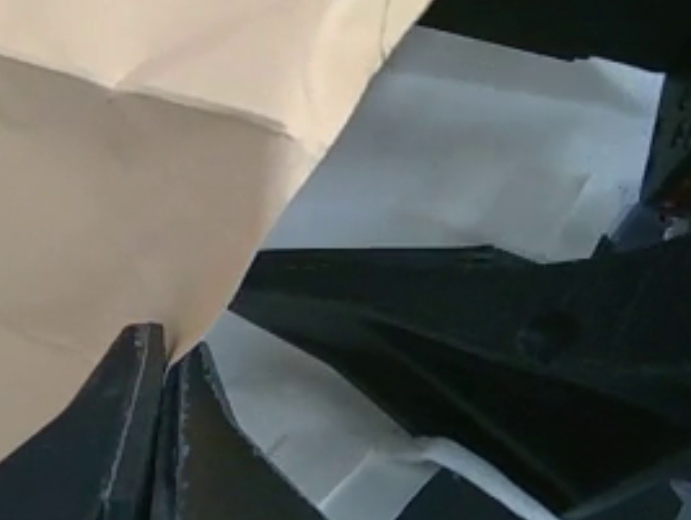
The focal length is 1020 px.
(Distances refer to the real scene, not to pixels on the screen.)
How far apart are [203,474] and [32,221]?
0.072 m

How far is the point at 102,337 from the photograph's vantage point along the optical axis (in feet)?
0.504

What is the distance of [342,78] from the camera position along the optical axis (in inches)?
5.21

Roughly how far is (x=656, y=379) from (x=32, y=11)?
101mm

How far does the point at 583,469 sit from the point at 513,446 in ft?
0.045

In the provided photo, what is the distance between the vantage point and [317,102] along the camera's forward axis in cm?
12.9

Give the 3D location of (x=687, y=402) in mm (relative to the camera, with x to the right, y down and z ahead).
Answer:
(47, 20, 151)

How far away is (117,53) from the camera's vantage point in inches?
5.31

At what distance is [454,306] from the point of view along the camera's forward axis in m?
0.179

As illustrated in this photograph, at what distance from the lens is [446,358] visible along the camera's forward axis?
0.187m

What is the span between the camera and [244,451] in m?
0.098

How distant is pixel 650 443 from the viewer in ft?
0.552

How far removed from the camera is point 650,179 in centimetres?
21.5

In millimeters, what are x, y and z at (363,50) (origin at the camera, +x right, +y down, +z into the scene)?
(2, -28, 136)

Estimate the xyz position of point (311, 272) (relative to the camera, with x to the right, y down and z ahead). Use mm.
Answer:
(-7, 3, 203)
